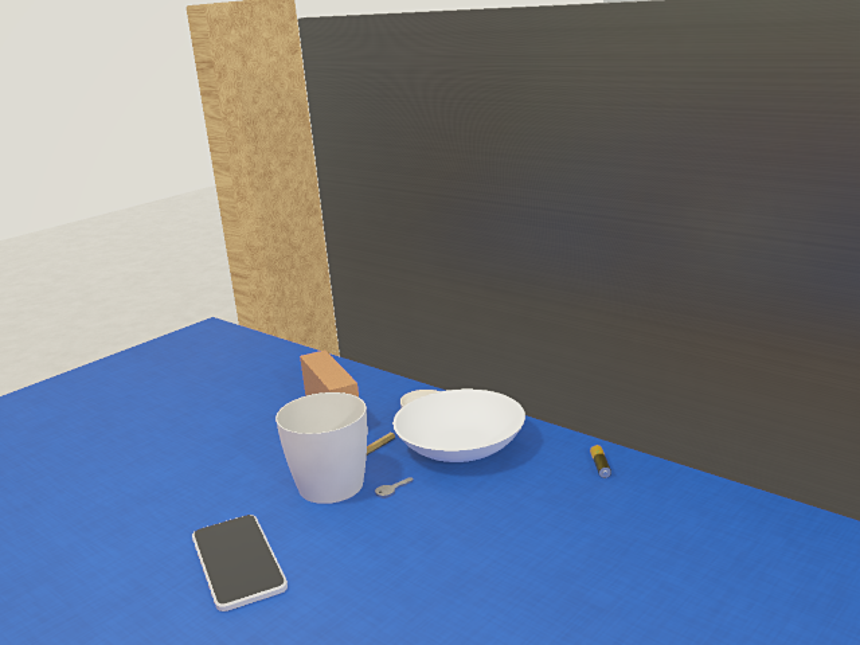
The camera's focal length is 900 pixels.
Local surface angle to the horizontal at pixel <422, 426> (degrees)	38
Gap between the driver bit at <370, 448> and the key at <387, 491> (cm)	7.1
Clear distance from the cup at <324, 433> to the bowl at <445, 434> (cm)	4.3
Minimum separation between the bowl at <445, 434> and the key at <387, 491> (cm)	3.0
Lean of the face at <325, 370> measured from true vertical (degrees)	90
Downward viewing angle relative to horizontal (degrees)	21
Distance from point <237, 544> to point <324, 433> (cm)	14.2
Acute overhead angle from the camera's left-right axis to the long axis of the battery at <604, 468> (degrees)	89
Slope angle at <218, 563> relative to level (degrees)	0
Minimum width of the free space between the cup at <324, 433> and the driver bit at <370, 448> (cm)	2.1
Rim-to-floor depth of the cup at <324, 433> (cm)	9.1
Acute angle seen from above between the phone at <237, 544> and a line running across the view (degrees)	66
